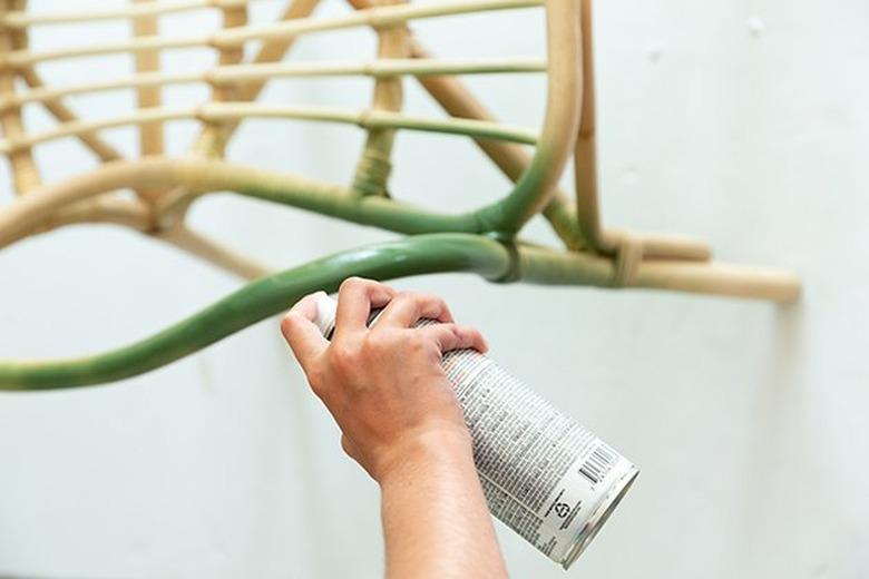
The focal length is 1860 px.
1. Depth estimate for the spray paint can, please.
38.5in.
2. In three-dimensional space, how far apart are pixel (x=563, y=494) and the spray paint can near (x=529, y=454)?
1.1in.
3. What's the 3D distance pixel (x=498, y=410) to pixel (x=448, y=454)?
2.6in.
4. Depth estimate for pixel (x=426, y=391), please.
37.3in.
5. Camera distance of pixel (x=498, y=410)?
38.8in.
